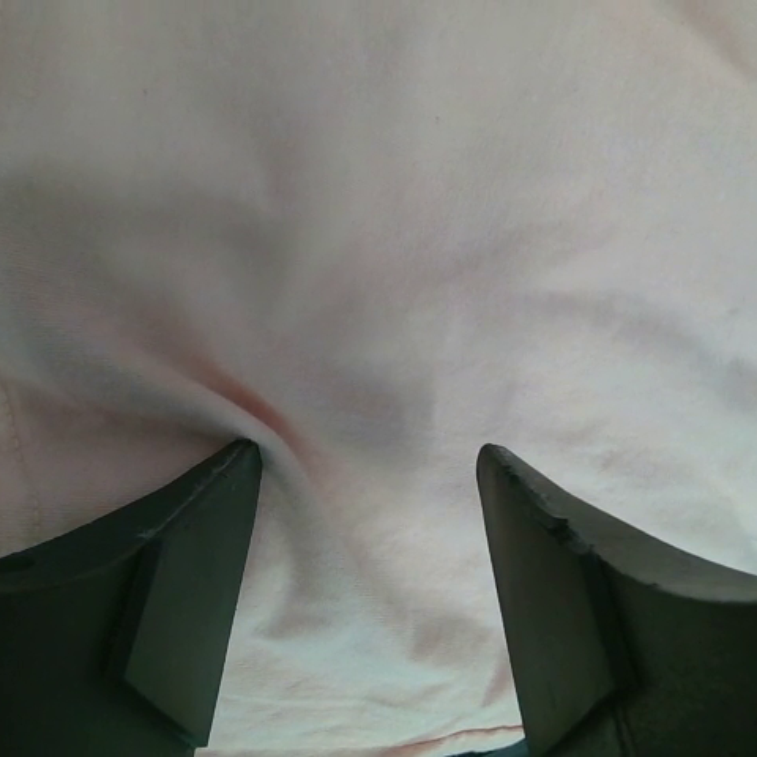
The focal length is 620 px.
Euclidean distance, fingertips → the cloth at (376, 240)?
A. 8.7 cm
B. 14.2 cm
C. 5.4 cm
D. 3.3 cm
C
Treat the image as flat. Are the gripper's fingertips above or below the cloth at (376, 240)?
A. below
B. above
A
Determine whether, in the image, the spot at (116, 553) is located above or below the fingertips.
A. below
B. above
A
